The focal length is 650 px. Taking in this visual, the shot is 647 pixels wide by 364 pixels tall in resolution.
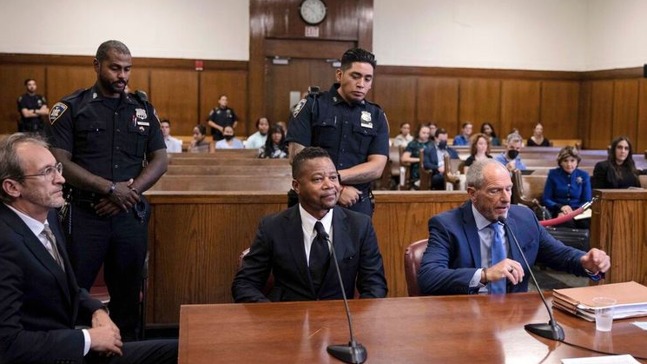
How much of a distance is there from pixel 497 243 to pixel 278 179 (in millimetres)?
3171

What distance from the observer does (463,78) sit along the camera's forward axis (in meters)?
14.7

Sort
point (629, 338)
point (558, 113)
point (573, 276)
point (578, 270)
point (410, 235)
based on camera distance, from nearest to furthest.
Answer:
point (629, 338) < point (578, 270) < point (410, 235) < point (573, 276) < point (558, 113)

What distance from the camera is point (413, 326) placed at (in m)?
2.03

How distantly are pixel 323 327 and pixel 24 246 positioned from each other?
95 centimetres

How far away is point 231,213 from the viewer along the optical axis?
4049 millimetres

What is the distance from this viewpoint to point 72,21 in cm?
1298

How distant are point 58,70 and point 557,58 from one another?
10856 mm

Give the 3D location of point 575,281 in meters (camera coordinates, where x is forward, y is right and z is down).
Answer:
(5.71, 2.20, 0.87)

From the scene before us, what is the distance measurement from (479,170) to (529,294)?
0.56 meters

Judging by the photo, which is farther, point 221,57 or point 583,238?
point 221,57

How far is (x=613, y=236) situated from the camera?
176 inches

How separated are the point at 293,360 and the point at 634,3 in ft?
46.2

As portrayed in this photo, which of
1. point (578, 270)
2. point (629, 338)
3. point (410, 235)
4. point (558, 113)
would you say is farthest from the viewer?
point (558, 113)

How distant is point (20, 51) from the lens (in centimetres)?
1290

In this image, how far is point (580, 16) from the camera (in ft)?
49.0

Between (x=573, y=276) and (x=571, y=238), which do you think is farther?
(x=573, y=276)

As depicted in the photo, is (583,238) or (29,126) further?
(29,126)

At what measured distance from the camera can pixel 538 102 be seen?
15223mm

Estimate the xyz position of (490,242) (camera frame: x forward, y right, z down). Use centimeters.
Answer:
(271, 69, 25)

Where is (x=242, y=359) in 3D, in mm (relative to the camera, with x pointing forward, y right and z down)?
(1729, -213, 468)

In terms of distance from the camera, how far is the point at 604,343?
192 centimetres

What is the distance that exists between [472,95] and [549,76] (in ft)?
6.24
